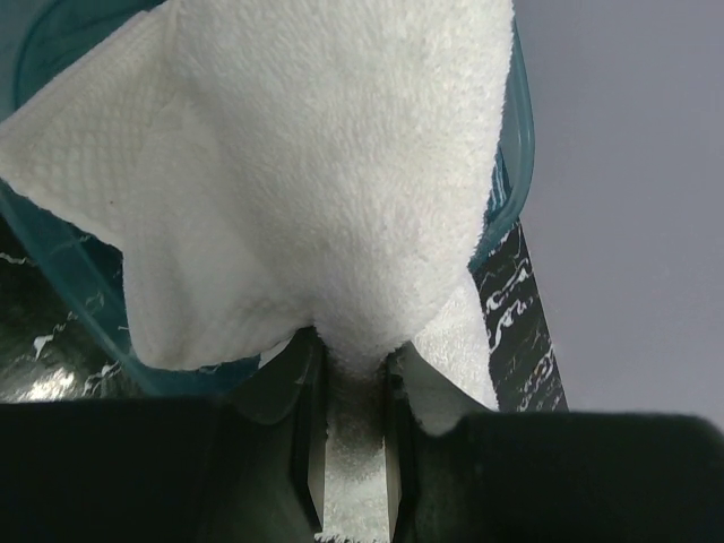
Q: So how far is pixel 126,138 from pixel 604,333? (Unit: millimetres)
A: 583 mm
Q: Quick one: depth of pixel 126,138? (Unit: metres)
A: 0.136 m
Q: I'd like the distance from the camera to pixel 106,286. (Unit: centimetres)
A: 24.1 cm
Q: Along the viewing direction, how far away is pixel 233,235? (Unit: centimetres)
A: 12.6 cm
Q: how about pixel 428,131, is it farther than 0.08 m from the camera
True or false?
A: true
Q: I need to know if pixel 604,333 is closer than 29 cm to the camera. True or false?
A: false
